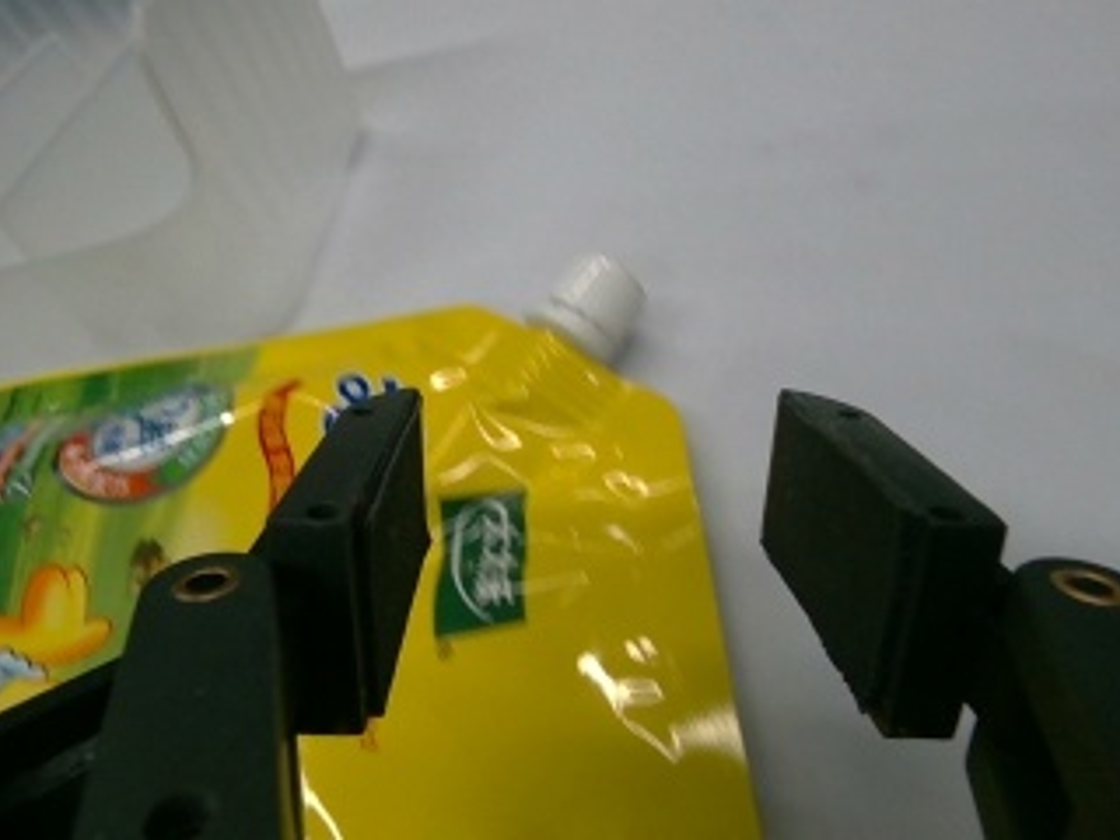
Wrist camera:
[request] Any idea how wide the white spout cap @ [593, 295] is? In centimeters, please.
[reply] My estimate is 2.2 cm.
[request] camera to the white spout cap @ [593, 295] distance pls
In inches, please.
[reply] I'd estimate 7.0 in.
